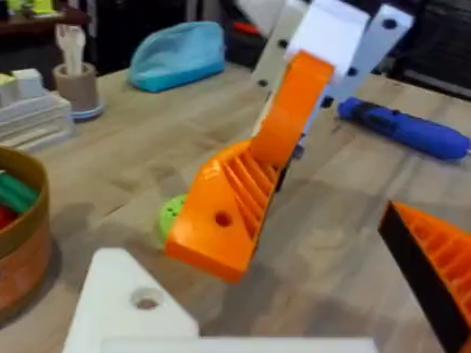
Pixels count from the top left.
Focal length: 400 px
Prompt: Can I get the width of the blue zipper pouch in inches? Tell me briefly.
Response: About 3.8 inches across.

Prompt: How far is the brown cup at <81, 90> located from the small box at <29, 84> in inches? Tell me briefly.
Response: I'd say 3.1 inches.

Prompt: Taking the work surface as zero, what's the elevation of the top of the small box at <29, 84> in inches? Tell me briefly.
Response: It reaches 3.2 inches.

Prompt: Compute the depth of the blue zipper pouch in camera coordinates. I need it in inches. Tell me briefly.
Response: 28.2 inches, roughly.

